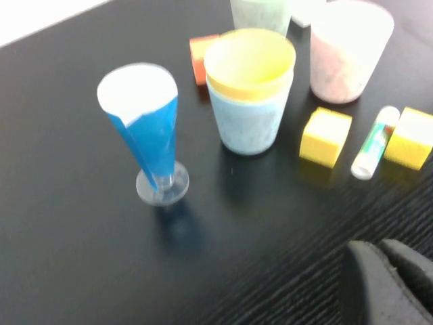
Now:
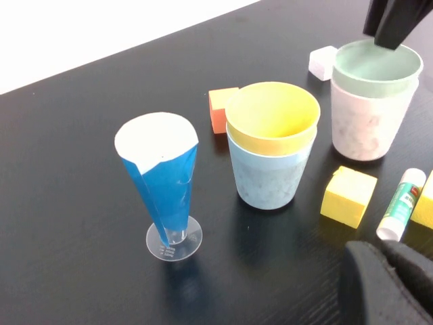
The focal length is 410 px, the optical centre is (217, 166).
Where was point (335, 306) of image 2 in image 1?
[311, 237]
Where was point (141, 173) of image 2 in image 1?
[125, 125]
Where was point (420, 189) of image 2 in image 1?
[392, 128]
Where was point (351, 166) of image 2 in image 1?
[328, 107]
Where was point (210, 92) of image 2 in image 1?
[190, 41]
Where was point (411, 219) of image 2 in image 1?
[383, 156]
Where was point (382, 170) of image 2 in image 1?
[358, 109]
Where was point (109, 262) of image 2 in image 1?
[103, 208]
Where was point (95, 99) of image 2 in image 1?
[77, 50]
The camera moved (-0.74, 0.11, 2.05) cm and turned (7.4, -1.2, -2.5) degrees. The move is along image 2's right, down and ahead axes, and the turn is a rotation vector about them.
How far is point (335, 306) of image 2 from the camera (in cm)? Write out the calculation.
In image 1: (311, 237)
Lens distortion: small
Without the rotation = (311, 237) rotated by (-7.4, 1.2, 2.5) degrees = (319, 298)
Shift in x = 319 - 335 = -16 px
Pixels from centre = 319 - 217 = 102 px
Depth = (focal length * move right - pixels from centre * move ahead) / shift = (410 * (-0.74) - 102 * 2.05) / (-16) = (-303.4 - 209.1) / (-16) = -512.5 / (-16) = 32.0 cm
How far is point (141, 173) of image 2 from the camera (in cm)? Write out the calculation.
In image 1: (125, 125)
Lens distortion: small
Without the rotation = (125, 125) rotated by (-7.4, 1.2, 2.5) degrees = (135, 174)
Shift in x = 135 - 141 = -6 px, too small to triangulate
Depth by eye ~ 28.0 cm
